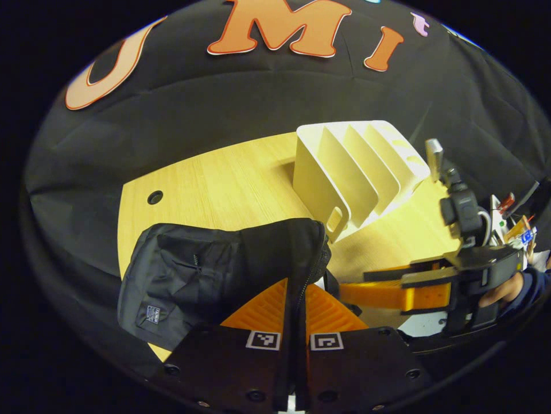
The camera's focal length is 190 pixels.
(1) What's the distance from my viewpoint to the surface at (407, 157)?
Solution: Looks like 43.2 cm.
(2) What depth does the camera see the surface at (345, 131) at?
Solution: The camera is 44.5 cm from the surface at (345, 131).
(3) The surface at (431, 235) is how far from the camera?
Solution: 41.7 cm from the camera.
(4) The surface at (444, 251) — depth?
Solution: Depth: 37.6 cm.
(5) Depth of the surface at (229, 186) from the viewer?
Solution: Its depth is about 52.0 cm.
